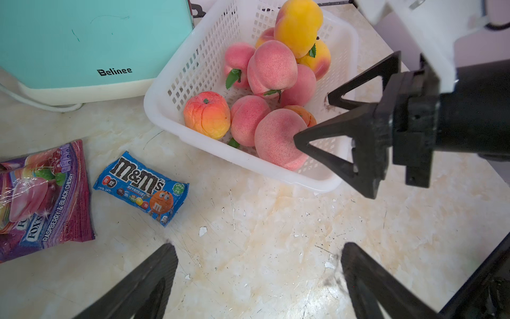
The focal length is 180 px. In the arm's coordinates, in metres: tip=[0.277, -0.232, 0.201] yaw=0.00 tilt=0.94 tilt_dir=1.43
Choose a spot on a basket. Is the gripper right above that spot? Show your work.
Basket: at (276, 172)
Where the gripper would land: (233, 249)
Error right in the image ~ 0.038 m
Error up in the image ~ 0.075 m
Image right, in the arm's axes = (cos(yaw), sin(yaw)) = (cos(0.00), sin(0.00)) = (1.000, 0.000)
Image up, in the arm's axes = (-sin(yaw), cos(yaw)) = (0.000, 1.000)
Move = error right * image right + error up * image up = 0.038 * (1.000, 0.000) + 0.075 * (0.000, 1.000) = (0.038, 0.075) m
New position = tip + move = (0.277, -0.232) + (0.038, 0.075) = (0.315, -0.157) m
Length of the move = sqrt(0.038**2 + 0.075**2) = 0.084 m
Lined up (within 0.02 m)? 0.084 >= 0.02, so no
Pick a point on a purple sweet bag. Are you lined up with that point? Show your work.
Purple sweet bag: at (47, 198)
Where the gripper would land: (233, 249)
Error right in the image ~ -0.235 m
Error up in the image ~ 0.055 m
Image right, in the arm's axes = (cos(yaw), sin(yaw)) = (cos(0.00), sin(0.00)) = (1.000, 0.000)
Image up, in the arm's axes = (-sin(yaw), cos(yaw)) = (0.000, 1.000)
Move = error right * image right + error up * image up = -0.235 * (1.000, 0.000) + 0.055 * (0.000, 1.000) = (-0.235, 0.055) m
New position = tip + move = (0.277, -0.232) + (-0.235, 0.055) = (0.042, -0.177) m
Length of the move = sqrt((-0.235)**2 + 0.055**2) = 0.241 m
Lined up (within 0.02 m)? 0.241 >= 0.02, so no
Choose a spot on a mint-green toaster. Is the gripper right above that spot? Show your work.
Mint-green toaster: at (82, 41)
Where the gripper would land: (233, 249)
Error right in the image ~ -0.205 m
Error up in the image ~ 0.219 m
Image right, in the arm's axes = (cos(yaw), sin(yaw)) = (cos(0.00), sin(0.00)) = (1.000, 0.000)
Image up, in the arm's axes = (-sin(yaw), cos(yaw)) = (0.000, 1.000)
Move = error right * image right + error up * image up = -0.205 * (1.000, 0.000) + 0.219 * (0.000, 1.000) = (-0.205, 0.219) m
New position = tip + move = (0.277, -0.232) + (-0.205, 0.219) = (0.072, -0.013) m
Length of the move = sqrt((-0.205)**2 + 0.219**2) = 0.300 m
Lined up (within 0.02 m)? 0.300 >= 0.02, so no
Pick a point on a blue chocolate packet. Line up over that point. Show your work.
Blue chocolate packet: at (141, 188)
Where the gripper would land: (233, 249)
Error right in the image ~ -0.136 m
Error up in the image ~ 0.075 m
Image right, in the arm's axes = (cos(yaw), sin(yaw)) = (cos(0.00), sin(0.00)) = (1.000, 0.000)
Image up, in the arm's axes = (-sin(yaw), cos(yaw)) = (0.000, 1.000)
Move = error right * image right + error up * image up = -0.136 * (1.000, 0.000) + 0.075 * (0.000, 1.000) = (-0.136, 0.075) m
New position = tip + move = (0.277, -0.232) + (-0.136, 0.075) = (0.141, -0.157) m
Length of the move = sqrt((-0.136)**2 + 0.075**2) = 0.155 m
Already lined up (within 0.02 m)? 0.155 >= 0.02, so no
